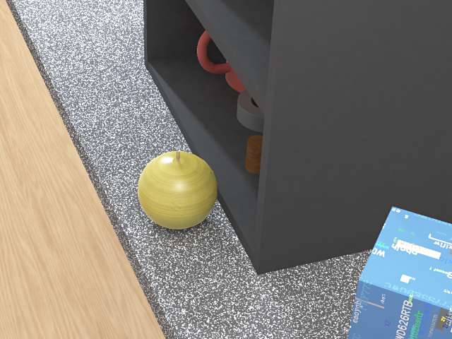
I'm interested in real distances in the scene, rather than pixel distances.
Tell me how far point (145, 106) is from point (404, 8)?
37.7 cm

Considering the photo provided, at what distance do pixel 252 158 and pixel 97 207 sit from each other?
4.480 feet

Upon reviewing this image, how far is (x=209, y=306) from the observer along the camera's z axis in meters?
0.686

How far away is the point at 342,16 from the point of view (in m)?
0.590

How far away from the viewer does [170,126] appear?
0.885m

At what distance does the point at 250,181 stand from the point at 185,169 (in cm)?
9.3

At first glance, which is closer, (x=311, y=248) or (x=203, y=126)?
(x=311, y=248)

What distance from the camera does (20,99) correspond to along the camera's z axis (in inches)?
97.66

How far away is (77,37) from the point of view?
1024mm

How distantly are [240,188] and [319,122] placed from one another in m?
0.167

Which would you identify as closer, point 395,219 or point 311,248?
point 395,219

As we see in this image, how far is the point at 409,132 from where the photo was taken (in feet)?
2.227

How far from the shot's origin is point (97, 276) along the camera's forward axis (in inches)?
75.80

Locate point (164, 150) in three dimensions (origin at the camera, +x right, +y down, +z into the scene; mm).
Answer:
(-61, -19, 852)

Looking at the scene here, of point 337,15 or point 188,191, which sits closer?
point 337,15

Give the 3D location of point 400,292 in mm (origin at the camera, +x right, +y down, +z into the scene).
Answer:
(89, 63, 441)

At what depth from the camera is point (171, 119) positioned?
89.6 centimetres

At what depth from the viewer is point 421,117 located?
2.210 feet

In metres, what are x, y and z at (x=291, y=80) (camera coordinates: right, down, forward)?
(0.046, -0.063, 0.608)

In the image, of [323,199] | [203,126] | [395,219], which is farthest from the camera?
[203,126]

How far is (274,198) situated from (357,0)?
170 millimetres

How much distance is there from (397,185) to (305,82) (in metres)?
0.149

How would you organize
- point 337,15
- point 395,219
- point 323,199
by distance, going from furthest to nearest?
point 323,199
point 337,15
point 395,219
